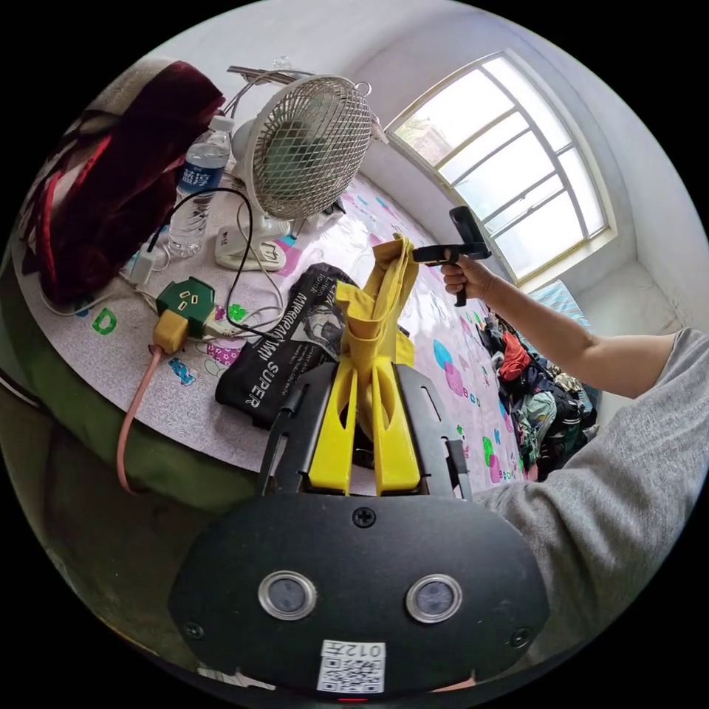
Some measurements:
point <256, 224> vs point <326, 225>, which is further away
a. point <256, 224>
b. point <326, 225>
b
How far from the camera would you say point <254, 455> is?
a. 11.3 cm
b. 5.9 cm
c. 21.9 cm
c
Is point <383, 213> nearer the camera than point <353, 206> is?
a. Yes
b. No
b
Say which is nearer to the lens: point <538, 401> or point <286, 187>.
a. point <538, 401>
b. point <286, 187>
b
